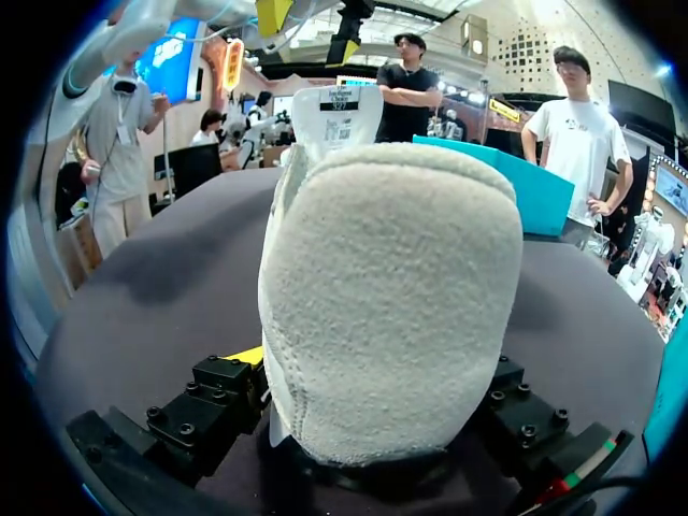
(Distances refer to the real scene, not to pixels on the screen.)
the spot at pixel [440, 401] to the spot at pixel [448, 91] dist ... 247.7in
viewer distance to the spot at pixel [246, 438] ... 3.2in
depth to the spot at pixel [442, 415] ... 1.9in
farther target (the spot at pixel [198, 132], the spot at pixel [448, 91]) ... The spot at pixel [448, 91]
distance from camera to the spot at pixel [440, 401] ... 1.9in
